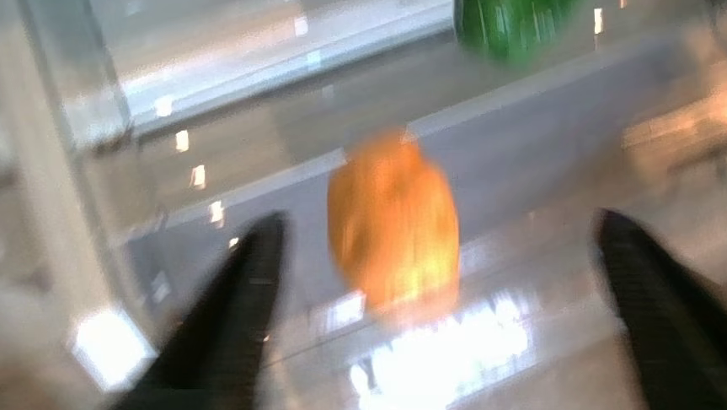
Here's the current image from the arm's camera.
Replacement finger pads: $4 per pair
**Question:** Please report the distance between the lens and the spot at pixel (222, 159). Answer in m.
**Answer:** 0.382

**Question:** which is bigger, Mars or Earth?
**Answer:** Earth is bigger

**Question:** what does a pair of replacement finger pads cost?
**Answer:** A pair costs $4.

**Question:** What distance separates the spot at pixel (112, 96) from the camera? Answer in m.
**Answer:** 0.347

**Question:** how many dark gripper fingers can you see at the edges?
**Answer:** There are two gripper fingers in view.

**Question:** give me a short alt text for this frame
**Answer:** Blurry gripper view above a shiny surface

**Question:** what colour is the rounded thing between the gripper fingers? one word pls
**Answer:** Orange

